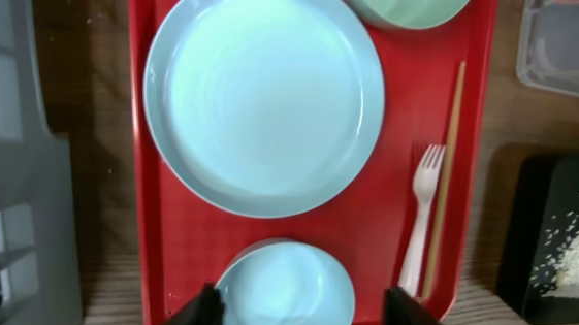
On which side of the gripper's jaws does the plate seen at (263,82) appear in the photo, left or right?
left

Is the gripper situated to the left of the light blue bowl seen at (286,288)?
no

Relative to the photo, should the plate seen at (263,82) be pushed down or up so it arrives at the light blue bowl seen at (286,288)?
down

